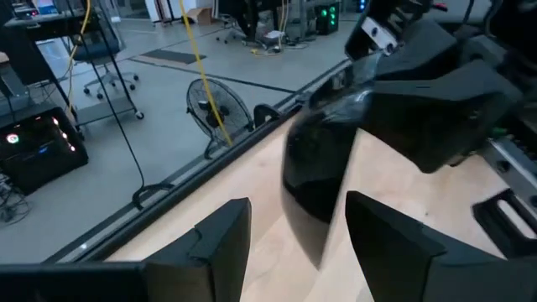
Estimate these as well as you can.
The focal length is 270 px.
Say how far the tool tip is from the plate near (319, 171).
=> My estimate: 0.6 in.
